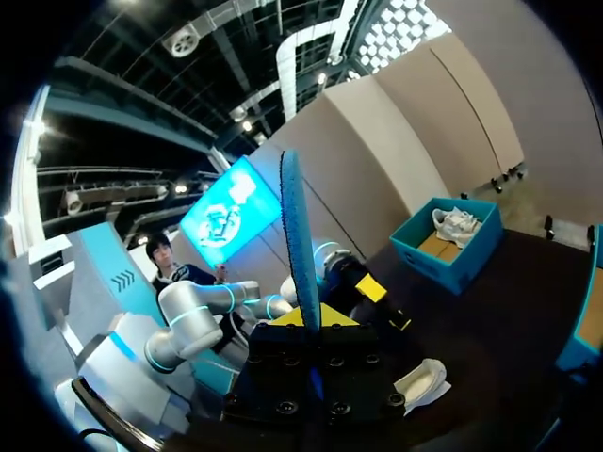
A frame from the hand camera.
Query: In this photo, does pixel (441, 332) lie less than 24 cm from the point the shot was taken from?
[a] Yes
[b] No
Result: b
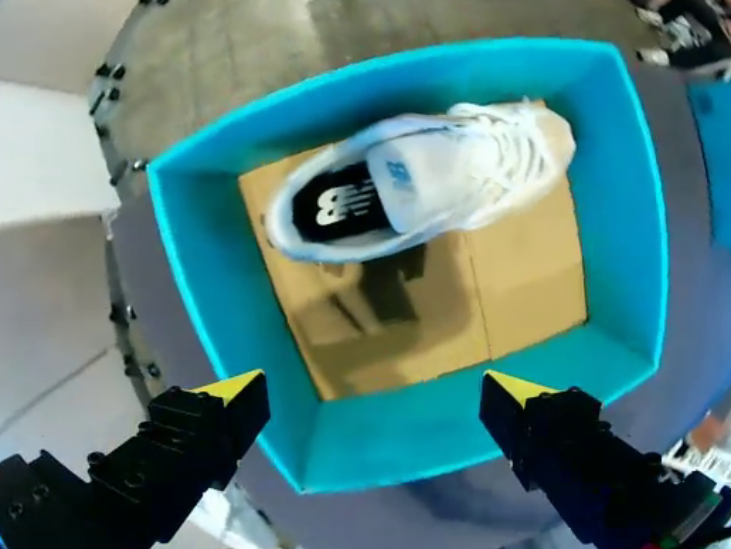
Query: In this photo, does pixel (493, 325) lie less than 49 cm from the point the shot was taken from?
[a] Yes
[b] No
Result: a
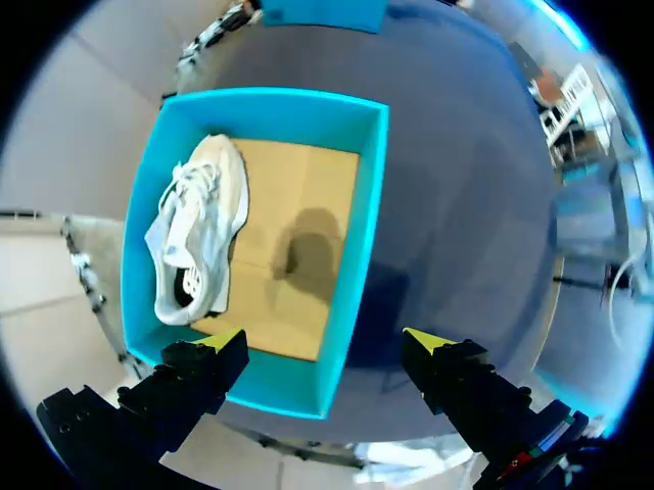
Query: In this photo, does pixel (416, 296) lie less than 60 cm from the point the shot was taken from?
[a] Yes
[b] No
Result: a
